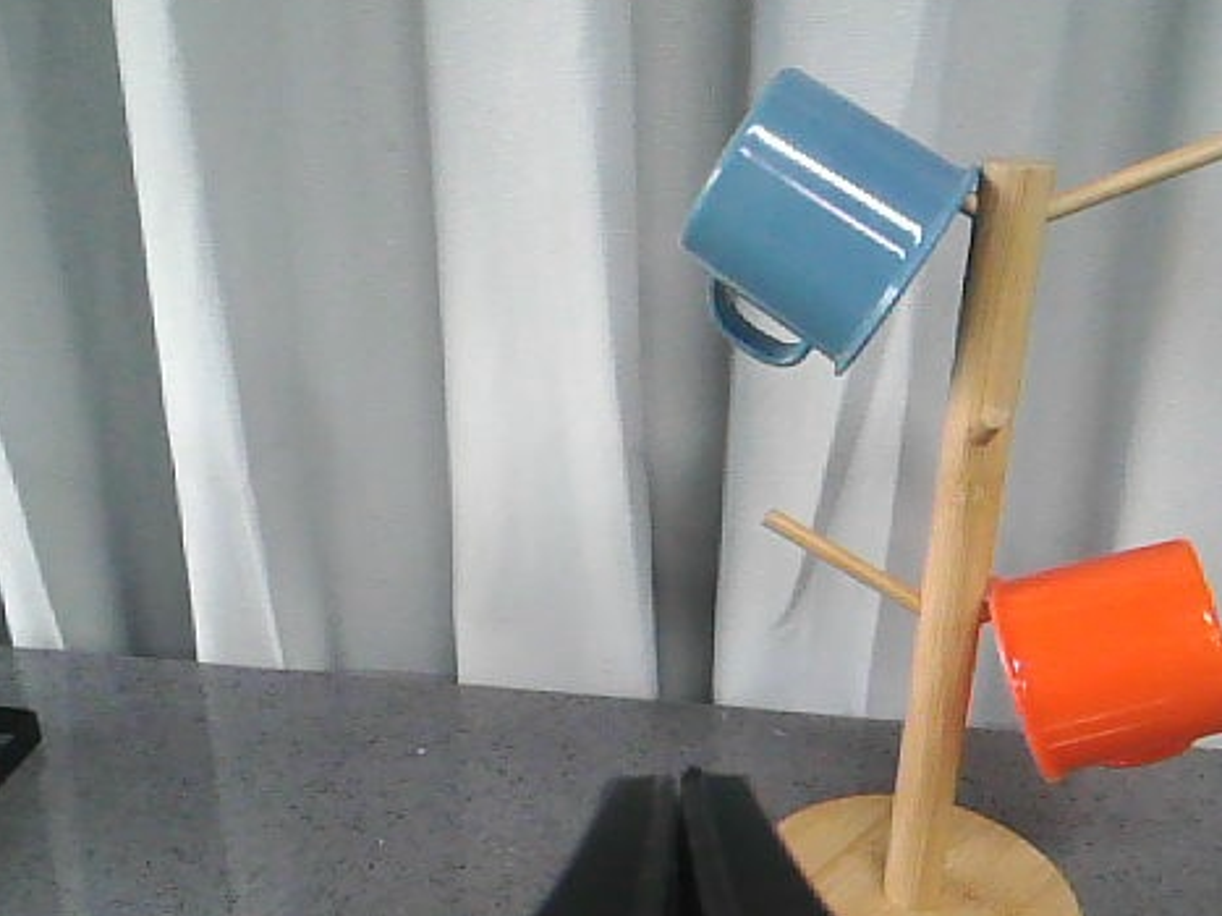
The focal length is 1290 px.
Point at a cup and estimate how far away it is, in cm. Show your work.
Location: (822, 210)
Edge pixels: (715, 169), (903, 288)
Apparent span = √((903 − 715)² + (288 − 169)²) = 222 px
Actual span ≈ 6.7 cm
Distance = focal length × actual span ÷ apparent span = 1290 × 6.7 ÷ 222 = 38.9 cm
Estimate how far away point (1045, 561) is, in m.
0.622
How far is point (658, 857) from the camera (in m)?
0.096
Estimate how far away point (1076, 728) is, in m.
0.419
